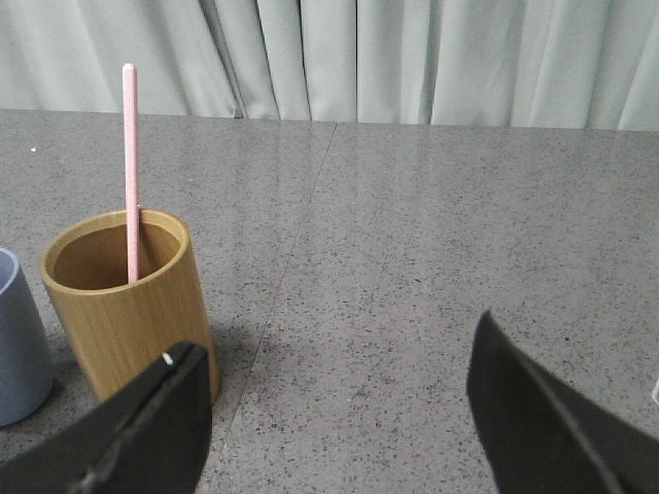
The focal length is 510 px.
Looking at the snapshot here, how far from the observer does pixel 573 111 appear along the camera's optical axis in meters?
0.703

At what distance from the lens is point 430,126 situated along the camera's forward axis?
2.438ft

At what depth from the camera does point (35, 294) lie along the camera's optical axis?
0.457m

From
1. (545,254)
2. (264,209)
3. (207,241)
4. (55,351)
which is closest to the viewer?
(55,351)

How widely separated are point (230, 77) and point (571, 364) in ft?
1.948

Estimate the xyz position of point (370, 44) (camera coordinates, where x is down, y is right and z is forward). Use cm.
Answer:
(-26.0, 6.0, 69.6)

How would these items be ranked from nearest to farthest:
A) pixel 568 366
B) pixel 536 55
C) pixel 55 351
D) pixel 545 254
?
pixel 568 366 → pixel 55 351 → pixel 545 254 → pixel 536 55

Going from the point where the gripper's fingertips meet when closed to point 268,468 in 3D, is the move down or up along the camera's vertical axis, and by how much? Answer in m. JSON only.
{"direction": "down", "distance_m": 0.113}

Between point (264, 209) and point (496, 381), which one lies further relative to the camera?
point (264, 209)

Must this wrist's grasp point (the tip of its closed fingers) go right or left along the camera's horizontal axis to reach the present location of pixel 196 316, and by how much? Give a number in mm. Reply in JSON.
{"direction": "left", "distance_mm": 82}

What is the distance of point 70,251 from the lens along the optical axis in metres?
0.305

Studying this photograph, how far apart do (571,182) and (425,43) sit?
26.5cm

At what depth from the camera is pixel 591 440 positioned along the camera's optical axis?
71 mm

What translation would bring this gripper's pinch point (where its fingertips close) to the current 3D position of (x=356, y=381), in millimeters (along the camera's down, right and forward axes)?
(74, 19, 253)

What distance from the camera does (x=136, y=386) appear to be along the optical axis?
9.1 cm

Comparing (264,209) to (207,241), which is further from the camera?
(264,209)

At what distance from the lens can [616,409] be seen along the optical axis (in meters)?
0.345

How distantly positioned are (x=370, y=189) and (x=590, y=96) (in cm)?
34.4

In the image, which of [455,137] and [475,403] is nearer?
[475,403]

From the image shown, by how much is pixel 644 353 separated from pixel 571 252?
0.127 m

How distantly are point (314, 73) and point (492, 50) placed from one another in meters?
0.244

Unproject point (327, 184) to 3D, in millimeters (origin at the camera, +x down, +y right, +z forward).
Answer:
(-61, 2, 611)

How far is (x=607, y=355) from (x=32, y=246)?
53.2cm

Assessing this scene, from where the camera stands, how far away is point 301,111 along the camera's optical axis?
76.9 cm

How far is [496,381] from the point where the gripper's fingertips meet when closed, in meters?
0.035

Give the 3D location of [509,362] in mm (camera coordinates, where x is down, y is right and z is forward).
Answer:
(24, 35, 96)

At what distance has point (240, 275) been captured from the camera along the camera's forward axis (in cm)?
47.2
